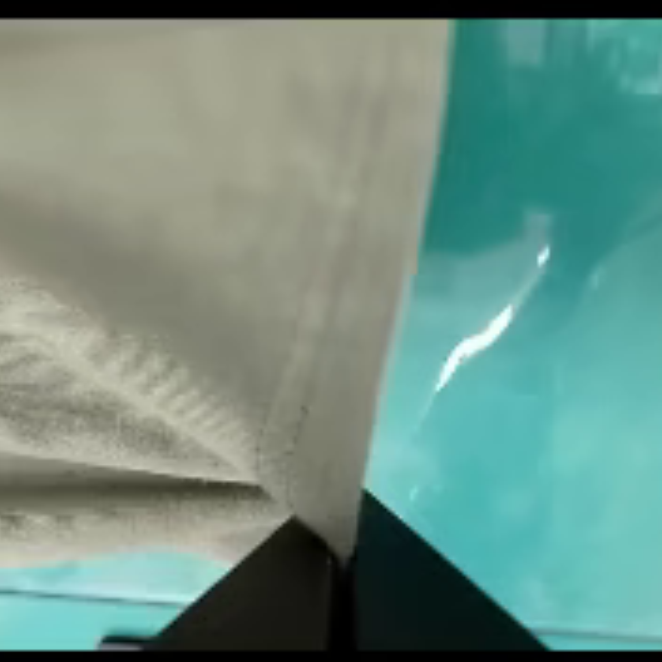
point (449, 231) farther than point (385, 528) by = 9.4 cm
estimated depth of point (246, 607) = 11.3 cm
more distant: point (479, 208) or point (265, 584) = point (479, 208)
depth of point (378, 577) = 12.6 cm
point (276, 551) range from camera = 13.2 cm
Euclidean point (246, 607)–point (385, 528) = 3.5 cm
